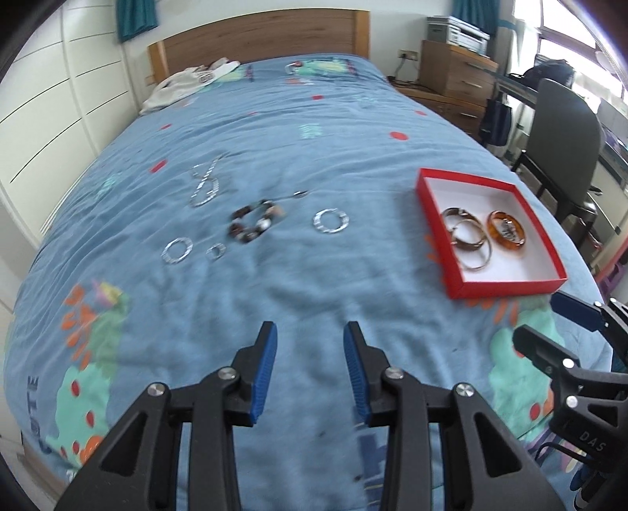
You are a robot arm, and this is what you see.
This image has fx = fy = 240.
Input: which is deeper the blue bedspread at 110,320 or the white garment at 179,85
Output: The white garment.
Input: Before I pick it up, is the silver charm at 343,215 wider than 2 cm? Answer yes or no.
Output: Yes.
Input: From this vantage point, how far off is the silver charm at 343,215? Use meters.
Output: 0.298 m.
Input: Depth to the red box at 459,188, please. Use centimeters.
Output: 32.9 cm.
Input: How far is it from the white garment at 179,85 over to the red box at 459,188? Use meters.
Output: 1.454 m.
